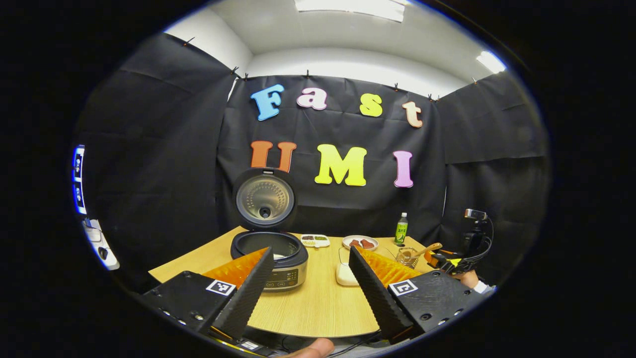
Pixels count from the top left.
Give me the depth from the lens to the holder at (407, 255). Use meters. around 0.472 meters
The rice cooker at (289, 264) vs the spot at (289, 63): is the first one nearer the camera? yep
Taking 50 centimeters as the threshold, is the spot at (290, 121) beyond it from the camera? yep
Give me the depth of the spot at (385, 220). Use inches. around 39.8 inches
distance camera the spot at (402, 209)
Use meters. around 1.007 meters
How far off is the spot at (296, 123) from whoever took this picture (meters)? around 1.029 meters
